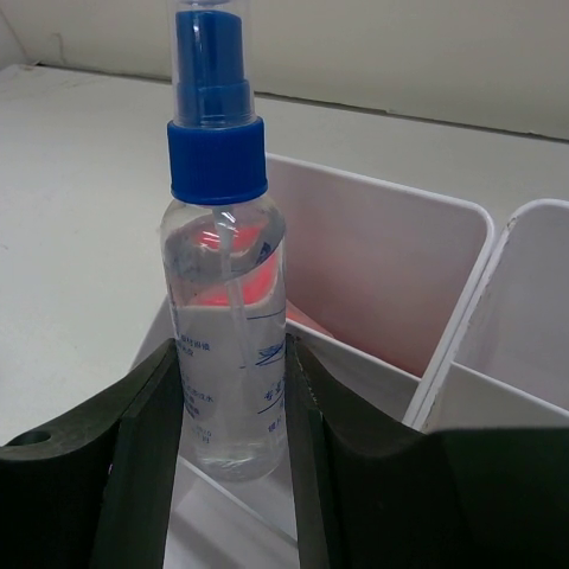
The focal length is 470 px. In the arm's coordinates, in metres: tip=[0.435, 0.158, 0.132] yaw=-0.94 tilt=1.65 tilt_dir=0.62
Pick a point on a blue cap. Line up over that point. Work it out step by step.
Blue cap: pixel (217, 154)
Spot straight below the gripper: (236, 348)
Offset right in the picture ≈ 0.012 m (as if seen from straight overhead; perspective puts the point's pixel left of the landing spot)
Offset up in the picture ≈ -0.002 m
Picture right, in the arm's axes = (cos(yaw), sin(yaw)) = (cos(-0.94), sin(-0.94)) = (0.590, -0.808)
Picture up, in the arm's axes = (-sin(yaw), cos(yaw)) = (0.808, 0.590)
Move = offset right × picture right + offset up × picture up = 0.012 × (0.590, -0.808) + (-0.002) × (0.808, 0.590) = (0.005, -0.011) m
Target = tip + move = (0.435, 0.158) + (0.005, -0.011) = (0.440, 0.147) m
Distance to move = √(0.005² + (-0.011)²) = 0.012 m
Lined up to begin with (within 0.02 m)? 0.012 < 0.02, so yes
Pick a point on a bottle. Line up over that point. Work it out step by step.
Bottle: pixel (222, 228)
Spot straight below the gripper: (236, 348)
Offset right in the picture ≈ 0.009 m (as if seen from straight overhead; perspective puts the point's pixel left of the landing spot)
Offset up in the picture ≈ -0.008 m (as if seen from straight overhead; perspective puts the point's pixel above the landing spot)
Picture right, in the arm's axes = (cos(yaw), sin(yaw)) = (cos(-0.94), sin(-0.94)) = (0.590, -0.808)
Picture up, in the arm's axes = (-sin(yaw), cos(yaw)) = (0.808, 0.590)
Move = offset right × picture right + offset up × picture up = 0.009 × (0.590, -0.808) + (-0.008) × (0.808, 0.590) = (-0.001, -0.012) m
Target = tip + move = (0.435, 0.158) + (-0.001, -0.012) = (0.434, 0.146) m
Distance to move = √((-0.001)² + (-0.012)²) = 0.012 m
Lined up to begin with (within 0.02 m)? 0.012 < 0.02, so yes
